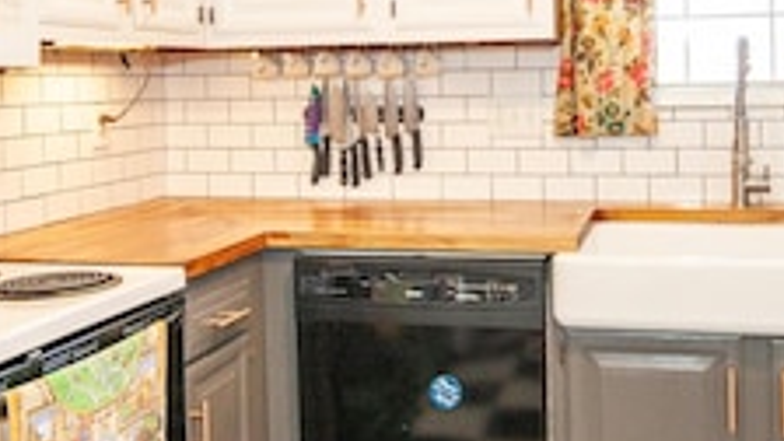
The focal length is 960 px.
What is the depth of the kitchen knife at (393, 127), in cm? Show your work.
Opposite edges: (391, 79), (395, 174)
True span across the line of sight ≈ 29.9 cm
Span in the image = √((395 - 391)² + (174 - 79)²) = 95 px
Depth = focal length · true span / span in the image = 960 · 29.9 / 95 = 302.1 cm
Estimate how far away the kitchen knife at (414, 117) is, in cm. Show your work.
Opposite edges: (413, 78), (412, 170)
True span across the line of sight ≈ 29.1 cm
Span in the image = √((413 - 412)² + (170 - 78)²) = 92 px
Depth = focal length · true span / span in the image = 960 · 29.1 / 92 = 303.7 cm
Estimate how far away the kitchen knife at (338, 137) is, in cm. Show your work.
Opposite edges: (337, 75), (343, 186)
True span across the line of sight ≈ 34.7 cm
Span in the image = √((343 - 337)² + (186 - 75)²) = 111 px
Depth = focal length · true span / span in the image = 960 · 34.7 / 111 = 300.1 cm
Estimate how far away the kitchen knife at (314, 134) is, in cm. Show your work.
Opposite edges: (313, 82), (317, 184)
True span across the line of sight ≈ 32.0 cm
Span in the image = √((317 - 313)² + (184 - 82)²) = 102 px
Depth = focal length · true span / span in the image = 960 · 32.0 / 102 = 301.2 cm
